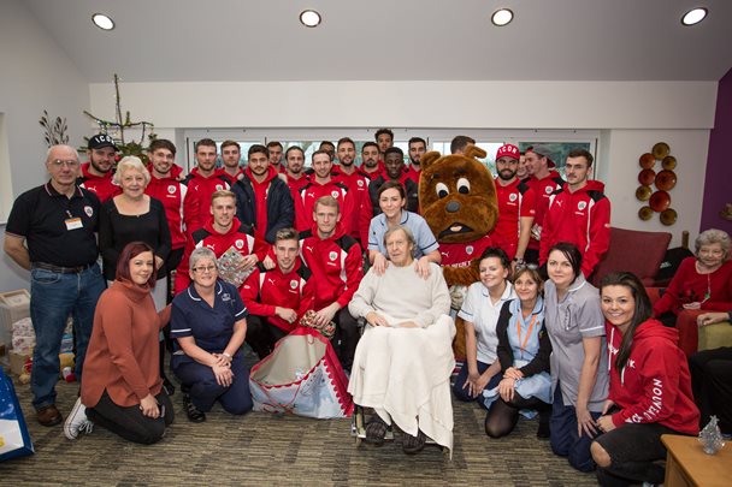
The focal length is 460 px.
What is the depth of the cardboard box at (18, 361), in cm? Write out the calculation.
Endpoints: (18, 352), (18, 376)
True span ≈ 17.5 cm
Span in the image = 376 − 352 = 24 px
Distance from the camera = focal length × true span ÷ span in the image = 460 × 17.5 ÷ 24 = 335.4 cm
